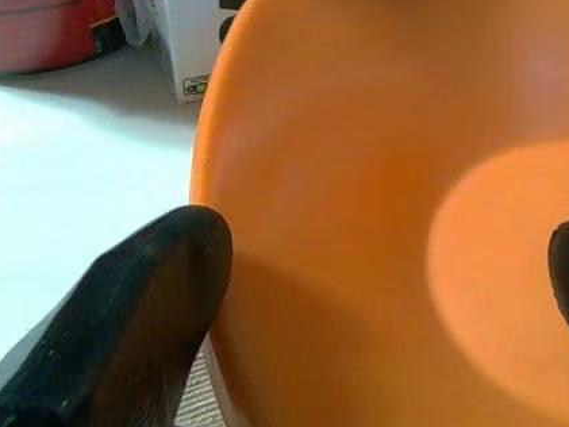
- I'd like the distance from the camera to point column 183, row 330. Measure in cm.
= 8.5
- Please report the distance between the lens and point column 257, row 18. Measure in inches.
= 5.2
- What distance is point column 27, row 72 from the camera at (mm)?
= 201
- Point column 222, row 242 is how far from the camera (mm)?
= 97
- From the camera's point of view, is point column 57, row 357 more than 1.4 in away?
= yes
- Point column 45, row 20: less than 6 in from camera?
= no
